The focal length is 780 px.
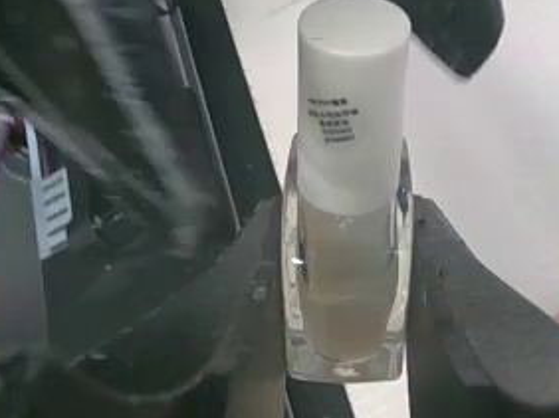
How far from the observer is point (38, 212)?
1.720ft

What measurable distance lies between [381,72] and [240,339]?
0.039 metres

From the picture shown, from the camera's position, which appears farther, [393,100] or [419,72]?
[419,72]

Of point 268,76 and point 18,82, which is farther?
point 268,76

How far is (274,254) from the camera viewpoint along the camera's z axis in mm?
118

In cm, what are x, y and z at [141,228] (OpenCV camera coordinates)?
(-8.1, 1.1, 47.7)

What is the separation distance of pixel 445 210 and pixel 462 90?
7.0cm

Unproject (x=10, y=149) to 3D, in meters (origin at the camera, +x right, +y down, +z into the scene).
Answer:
(-0.187, -0.043, 0.561)

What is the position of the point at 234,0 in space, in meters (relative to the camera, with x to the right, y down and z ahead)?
(-0.030, -0.140, 0.515)

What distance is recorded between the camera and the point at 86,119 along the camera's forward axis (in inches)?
3.76

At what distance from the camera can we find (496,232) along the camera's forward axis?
382mm

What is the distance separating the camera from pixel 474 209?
0.391 meters

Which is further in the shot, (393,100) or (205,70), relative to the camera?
(205,70)

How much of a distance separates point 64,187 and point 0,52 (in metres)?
0.435

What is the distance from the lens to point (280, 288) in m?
0.119

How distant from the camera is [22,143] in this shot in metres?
0.559

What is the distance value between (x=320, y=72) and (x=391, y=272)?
0.116 ft

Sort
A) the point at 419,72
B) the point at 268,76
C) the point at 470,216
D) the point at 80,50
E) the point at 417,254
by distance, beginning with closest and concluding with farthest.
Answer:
1. the point at 80,50
2. the point at 417,254
3. the point at 470,216
4. the point at 419,72
5. the point at 268,76

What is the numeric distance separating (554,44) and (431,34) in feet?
0.991

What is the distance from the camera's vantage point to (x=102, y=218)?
49.3cm

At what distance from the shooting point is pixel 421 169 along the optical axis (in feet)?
1.352

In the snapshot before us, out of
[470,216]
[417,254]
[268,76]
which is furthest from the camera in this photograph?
[268,76]

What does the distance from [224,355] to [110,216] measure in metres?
0.421
